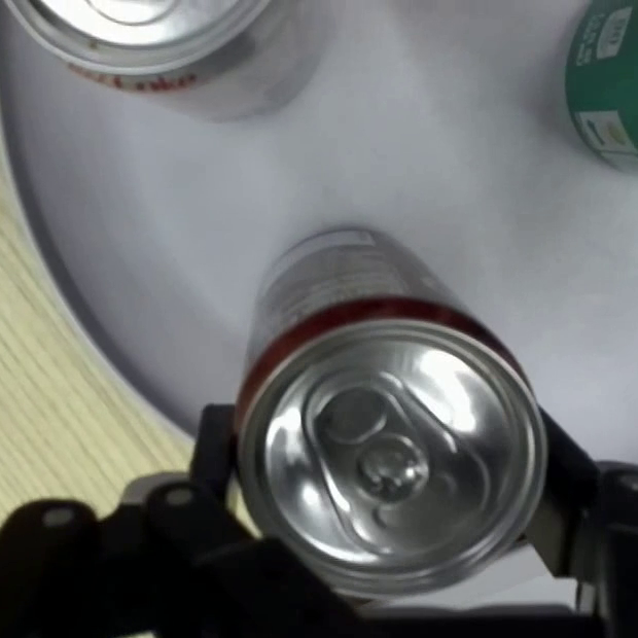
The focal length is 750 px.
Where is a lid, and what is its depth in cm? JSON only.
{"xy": [393, 444], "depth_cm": 14.0}
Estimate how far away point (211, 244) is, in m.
0.229
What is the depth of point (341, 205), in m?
0.222
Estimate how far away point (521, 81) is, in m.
0.210
